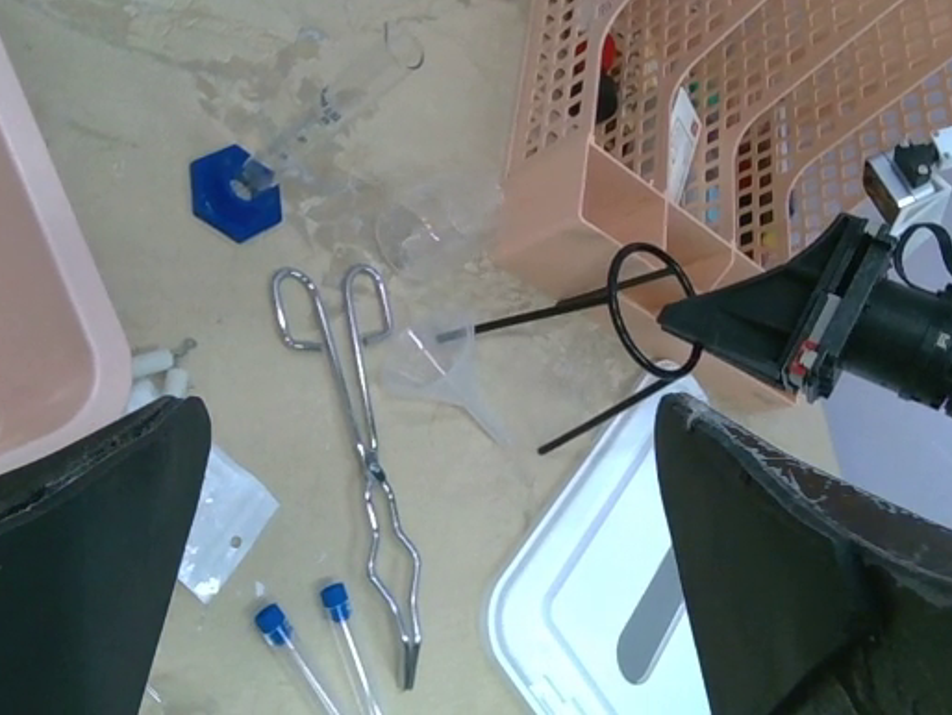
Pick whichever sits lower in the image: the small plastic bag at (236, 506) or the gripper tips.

the small plastic bag at (236, 506)

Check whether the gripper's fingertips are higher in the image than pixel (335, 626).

yes

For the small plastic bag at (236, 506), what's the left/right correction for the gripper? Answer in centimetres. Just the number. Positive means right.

-10.8

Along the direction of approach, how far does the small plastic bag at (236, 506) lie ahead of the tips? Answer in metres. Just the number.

0.101

